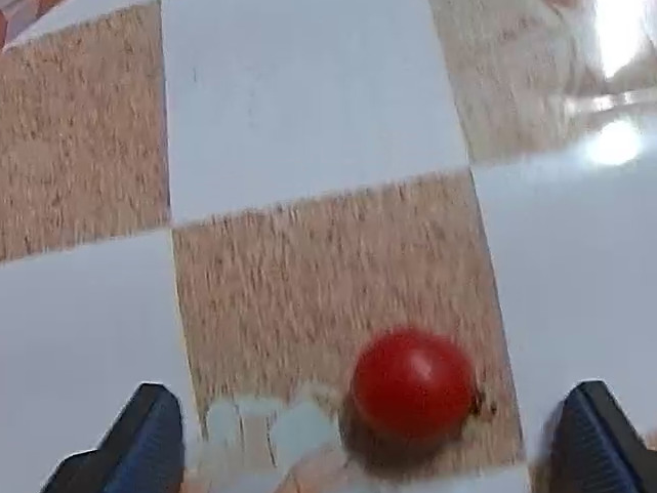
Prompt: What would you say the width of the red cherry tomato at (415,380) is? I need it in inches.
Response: About 0.9 inches.

